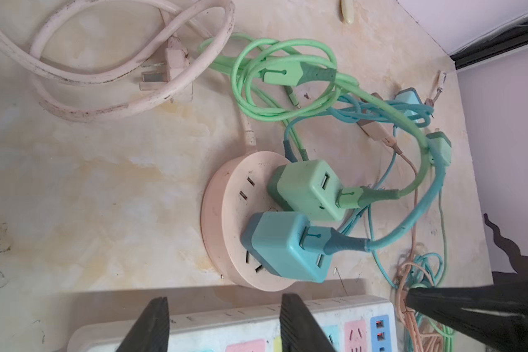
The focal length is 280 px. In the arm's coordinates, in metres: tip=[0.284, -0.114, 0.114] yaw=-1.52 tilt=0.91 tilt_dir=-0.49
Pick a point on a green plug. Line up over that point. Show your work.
Green plug: pixel (305, 189)
Spot straight below the gripper: (128, 279)
Error right in the image ~ 0.096 m
Error up in the image ~ 0.053 m
Image right, in the arm's axes = (cos(yaw), sin(yaw)) = (cos(-1.52), sin(-1.52)) = (0.051, -0.999)
Image up, in the arm's axes = (-sin(yaw), cos(yaw)) = (0.999, 0.051)
Move = error right * image right + error up * image up = 0.096 * (0.051, -0.999) + 0.053 * (0.999, 0.051) = (0.058, -0.093) m
Goal = tip + move = (0.284, -0.114) + (0.058, -0.093) = (0.342, -0.207) m
Length of the move = sqrt(0.058**2 + (-0.093)**2) = 0.110 m
Lined up to begin with (within 0.02 m)? 0.110 >= 0.02, so no
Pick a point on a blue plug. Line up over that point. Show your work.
Blue plug: pixel (283, 247)
Spot straight below the gripper: (128, 279)
Error right in the image ~ 0.070 m
Error up in the image ~ 0.018 m
Image right, in the arm's axes = (cos(yaw), sin(yaw)) = (cos(-1.52), sin(-1.52)) = (0.051, -0.999)
Image up, in the arm's axes = (-sin(yaw), cos(yaw)) = (0.999, 0.051)
Move = error right * image right + error up * image up = 0.070 * (0.051, -0.999) + 0.018 * (0.999, 0.051) = (0.022, -0.069) m
Goal = tip + move = (0.284, -0.114) + (0.022, -0.069) = (0.306, -0.183) m
Length of the move = sqrt(0.022**2 + (-0.069)**2) = 0.072 m
Lined up to begin with (within 0.02 m)? 0.072 >= 0.02, so no
